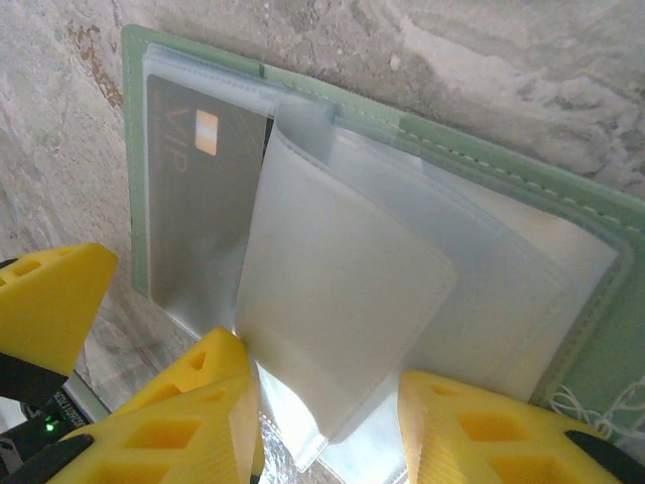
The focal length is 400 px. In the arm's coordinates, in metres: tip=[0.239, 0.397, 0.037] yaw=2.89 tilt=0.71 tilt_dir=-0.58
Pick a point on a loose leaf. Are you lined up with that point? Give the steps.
Loose leaf: pixel (343, 303)
Where the gripper would land if lowered vertically: (348, 375)
Error right in the picture ≈ 0.000 m
Error up in the picture ≈ 0.021 m
Picture right, in the arm's axes = (cos(yaw), sin(yaw)) = (cos(2.89), sin(2.89)) = (-0.969, 0.249)
Picture up, in the arm's axes = (-sin(yaw), cos(yaw)) = (-0.249, -0.969)
Move = error right × picture right + error up × picture up = 0.000 × (-0.969, 0.249) + 0.021 × (-0.249, -0.969) = (-0.005, -0.020) m
New position = tip + move = (0.239, 0.397) + (-0.005, -0.020) = (0.234, 0.377) m
Length of the move = √((-0.005)² + (-0.020)²) = 0.021 m
Lined up (within 0.02 m)? 0.021 ≥ 0.02, so no
